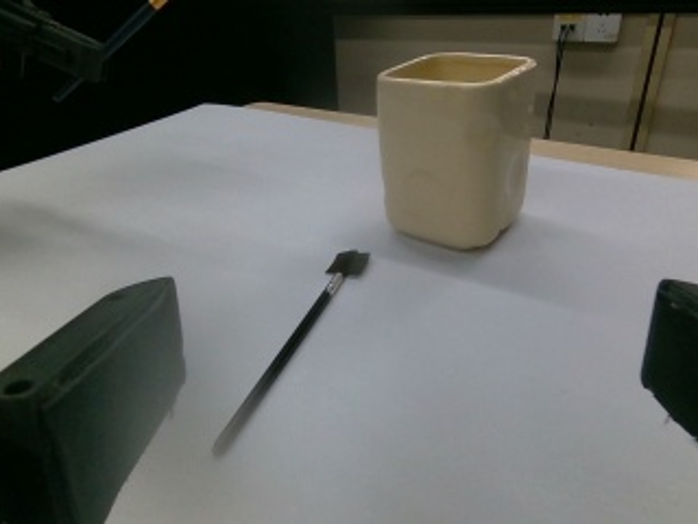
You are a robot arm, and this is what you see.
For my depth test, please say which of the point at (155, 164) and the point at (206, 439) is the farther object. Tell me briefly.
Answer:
Looks like the point at (155, 164).
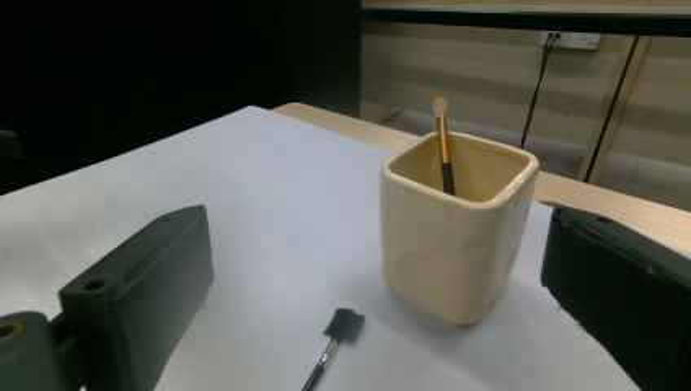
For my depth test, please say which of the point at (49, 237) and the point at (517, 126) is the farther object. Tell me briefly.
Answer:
Looks like the point at (517, 126).
